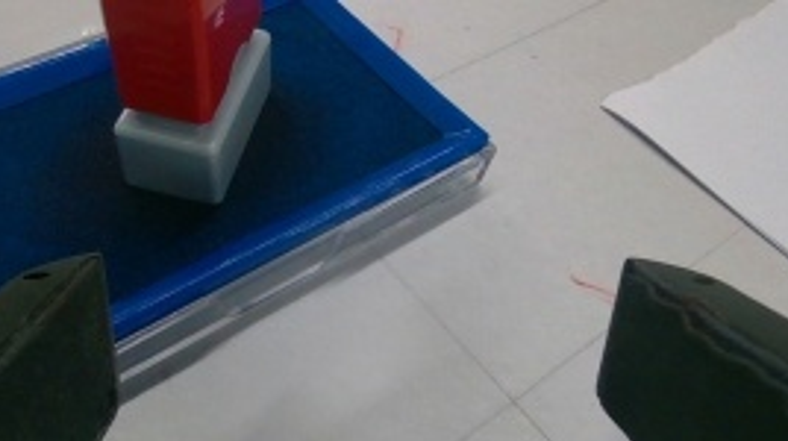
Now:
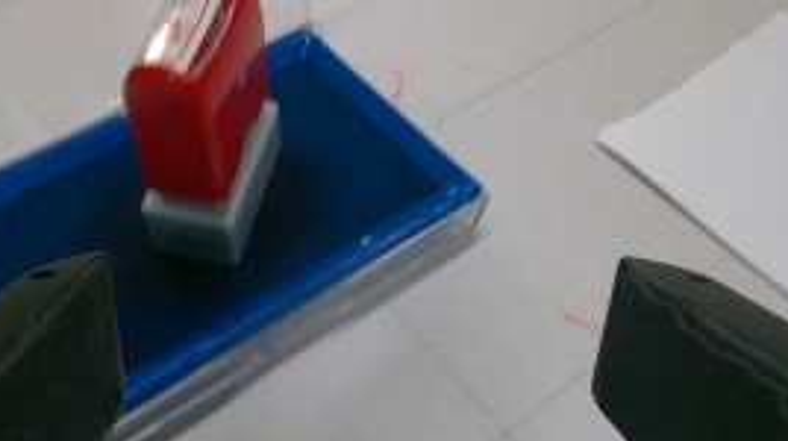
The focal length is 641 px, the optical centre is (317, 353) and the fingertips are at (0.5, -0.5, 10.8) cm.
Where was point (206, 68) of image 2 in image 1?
out of view
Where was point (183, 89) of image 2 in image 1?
out of view
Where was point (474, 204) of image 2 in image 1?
[478, 156]
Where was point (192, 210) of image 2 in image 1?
[172, 136]
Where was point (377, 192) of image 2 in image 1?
[376, 137]
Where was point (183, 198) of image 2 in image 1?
[163, 121]
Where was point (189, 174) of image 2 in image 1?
[172, 92]
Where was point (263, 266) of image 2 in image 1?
[248, 205]
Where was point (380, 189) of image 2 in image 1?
[379, 134]
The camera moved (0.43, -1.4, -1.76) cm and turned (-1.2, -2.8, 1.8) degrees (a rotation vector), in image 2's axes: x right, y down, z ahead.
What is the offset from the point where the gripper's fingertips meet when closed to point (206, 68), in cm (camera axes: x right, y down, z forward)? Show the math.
Same point in image 1: out of view, so can't triangulate
Depth: about 12.6 cm
Right of the camera = (x - centre x) * depth / focal length = (206 - 317) * 12.6 / 641 = -2.2 cm
Down from the camera = (y - centre y) * depth / focal length = (68 - 353) * 12.6 / 641 = -5.6 cm
Offset = (right, down, depth) - fingertips = (-2.2, -5.6, 12.6) - (0.5, -0.5, 10.8) = (-2.7, -5.1, 1.8) cm
Would closing now pinch that exact spot? no
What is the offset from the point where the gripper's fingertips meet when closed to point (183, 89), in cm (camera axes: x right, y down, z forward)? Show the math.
Same point in image 1: out of view, so can't triangulate
Depth: about 12.4 cm
Right of the camera = (x - centre x) * depth / focal length = (183 - 317) * 12.4 / 641 = -2.6 cm
Down from the camera = (y - centre y) * depth / focal length = (89 - 353) * 12.4 / 641 = -5.1 cm
Offset = (right, down, depth) - fingertips = (-2.6, -5.1, 12.4) - (0.5, -0.5, 10.8) = (-3.1, -4.6, 1.6) cm
Would closing now pinch that exact spot? no
